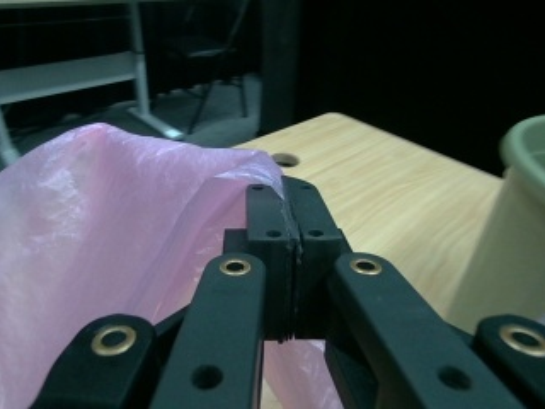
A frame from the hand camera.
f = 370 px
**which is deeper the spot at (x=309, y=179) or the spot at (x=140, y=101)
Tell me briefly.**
The spot at (x=140, y=101) is further away.

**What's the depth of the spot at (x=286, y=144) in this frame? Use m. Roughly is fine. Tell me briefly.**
0.67 m from the camera.

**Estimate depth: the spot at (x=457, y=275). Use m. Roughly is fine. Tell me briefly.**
Estimated at 0.44 m.

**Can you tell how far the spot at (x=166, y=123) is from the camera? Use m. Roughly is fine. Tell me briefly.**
It's 2.19 m away.

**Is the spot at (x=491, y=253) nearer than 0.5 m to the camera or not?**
yep

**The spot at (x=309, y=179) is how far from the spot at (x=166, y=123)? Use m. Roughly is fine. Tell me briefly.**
About 1.82 m.

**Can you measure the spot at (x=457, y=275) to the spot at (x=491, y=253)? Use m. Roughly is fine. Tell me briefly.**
It's about 0.16 m.

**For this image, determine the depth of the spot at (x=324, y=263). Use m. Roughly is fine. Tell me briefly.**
Roughly 0.09 m from the viewpoint.

